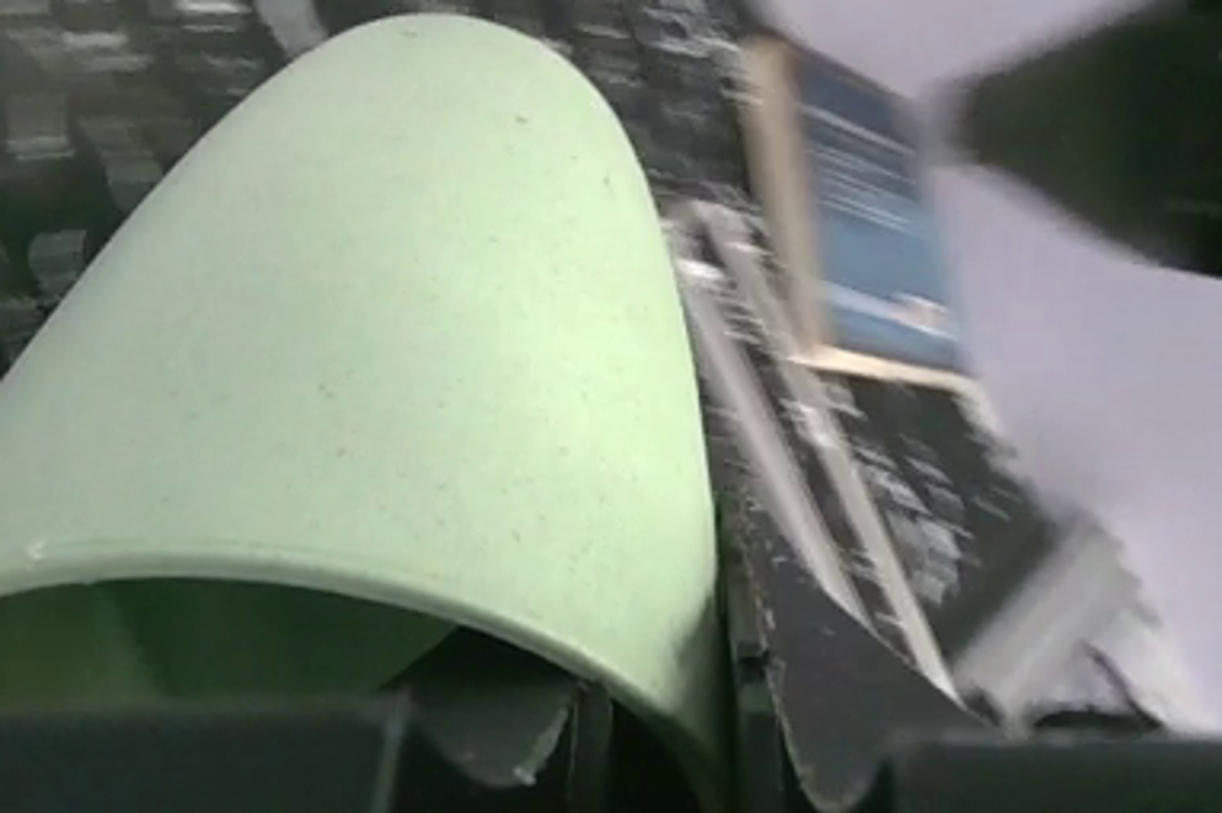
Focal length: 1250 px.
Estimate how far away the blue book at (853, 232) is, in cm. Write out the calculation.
Real span ≈ 21.2 cm
Edges: (813, 54), (887, 377)
Apparent span = √((887 − 813)² + (377 − 54)²) = 331 px
Depth = focal length × real span ÷ apparent span = 1250 × 21.2 ÷ 331 = 80.1 cm
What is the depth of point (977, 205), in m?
0.87
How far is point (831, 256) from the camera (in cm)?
73.7
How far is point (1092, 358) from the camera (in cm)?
85.2
